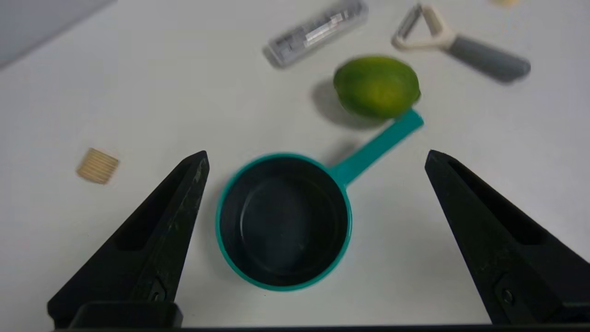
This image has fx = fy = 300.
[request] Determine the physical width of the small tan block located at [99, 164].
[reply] My estimate is 36 mm.
